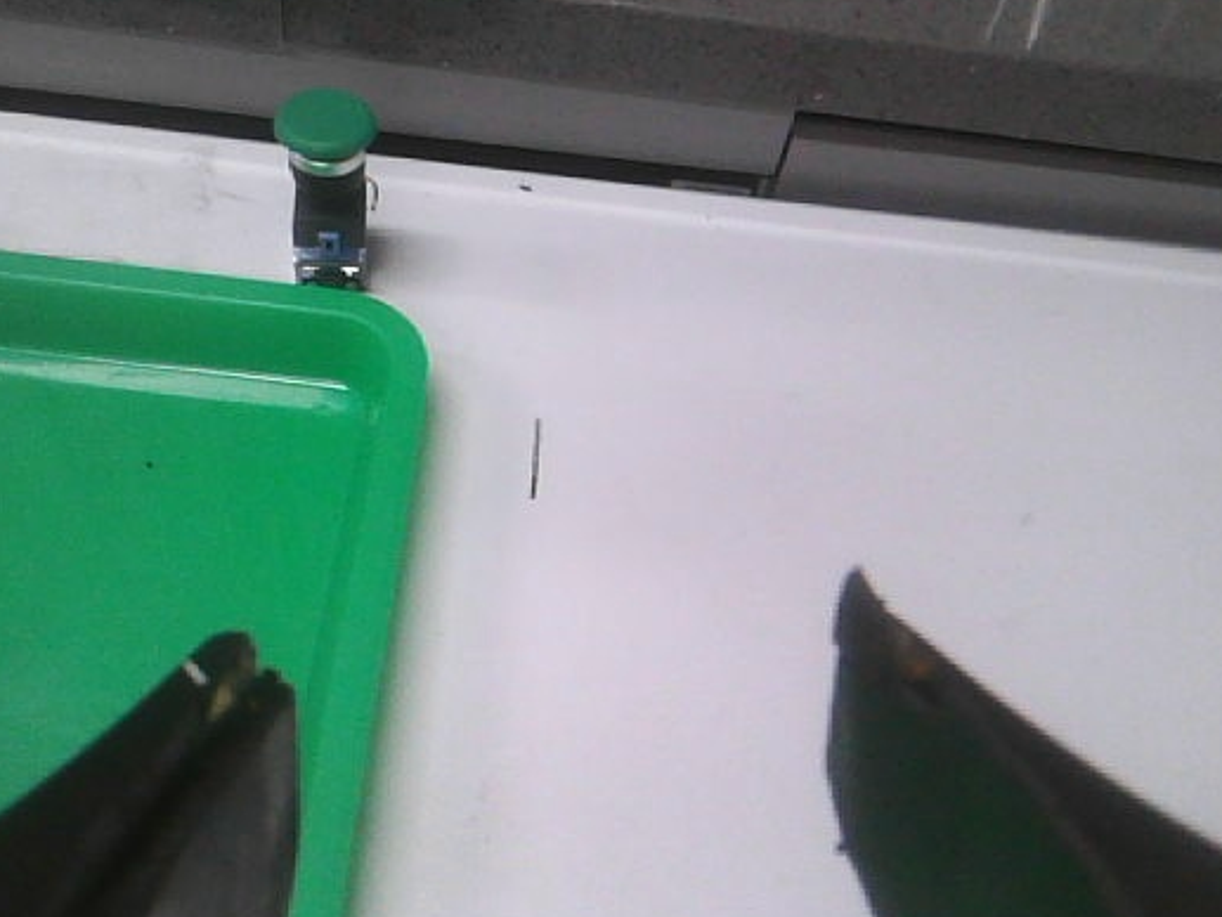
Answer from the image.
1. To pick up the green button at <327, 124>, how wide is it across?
It measures about 3.8cm.
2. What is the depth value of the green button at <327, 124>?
Estimated at 43.8cm.
